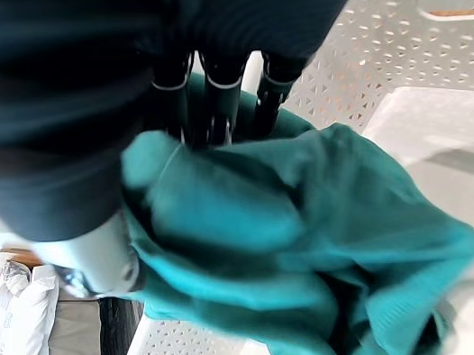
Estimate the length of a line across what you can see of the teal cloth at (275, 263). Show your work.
True span ≈ 12.6 cm
Endpoints: (147, 263), (469, 263)
Span in the image = 469 − 147 = 322 px
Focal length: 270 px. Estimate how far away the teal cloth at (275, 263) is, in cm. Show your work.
Distance = focal length × true span / span in the image = 270 × 12.6 / 322 = 10.6 cm
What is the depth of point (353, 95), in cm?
24.7
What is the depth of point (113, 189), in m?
0.07
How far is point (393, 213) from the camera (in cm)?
10.8
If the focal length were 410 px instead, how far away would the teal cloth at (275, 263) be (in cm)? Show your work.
Distance = focal length × true span / span in the image = 410 × 12.6 / 322 = 16.0 cm
